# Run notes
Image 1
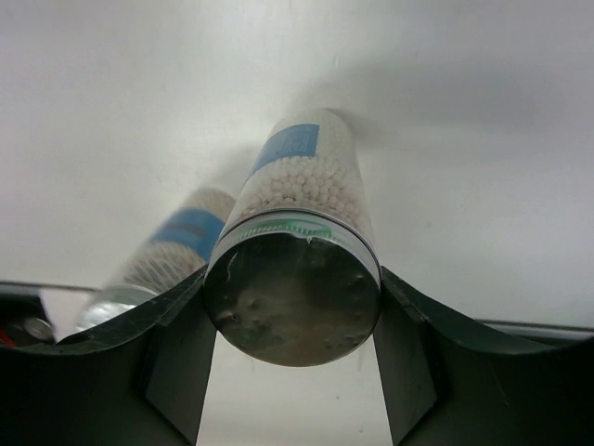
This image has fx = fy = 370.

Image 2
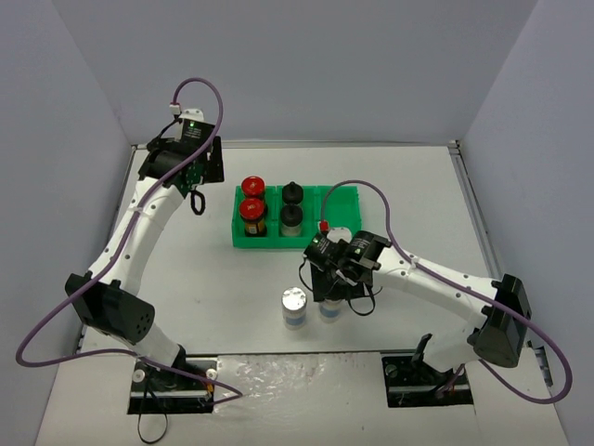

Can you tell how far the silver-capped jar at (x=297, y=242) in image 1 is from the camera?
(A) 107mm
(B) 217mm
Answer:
(A)
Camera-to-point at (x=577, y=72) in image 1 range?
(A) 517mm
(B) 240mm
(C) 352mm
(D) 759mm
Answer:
(B)
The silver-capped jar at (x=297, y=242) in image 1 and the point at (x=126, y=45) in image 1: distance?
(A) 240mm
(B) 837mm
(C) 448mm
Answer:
(A)
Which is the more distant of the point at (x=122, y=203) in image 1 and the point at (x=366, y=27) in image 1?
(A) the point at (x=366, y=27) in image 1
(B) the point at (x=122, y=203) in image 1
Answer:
(B)
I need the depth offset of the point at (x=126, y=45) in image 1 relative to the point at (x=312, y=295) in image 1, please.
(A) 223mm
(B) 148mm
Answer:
(B)
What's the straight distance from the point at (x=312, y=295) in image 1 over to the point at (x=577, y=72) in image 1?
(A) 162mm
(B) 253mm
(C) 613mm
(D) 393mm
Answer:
(B)
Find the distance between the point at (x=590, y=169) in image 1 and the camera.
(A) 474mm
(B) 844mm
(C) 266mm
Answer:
(C)
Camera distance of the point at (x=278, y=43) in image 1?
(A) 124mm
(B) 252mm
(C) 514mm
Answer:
(B)
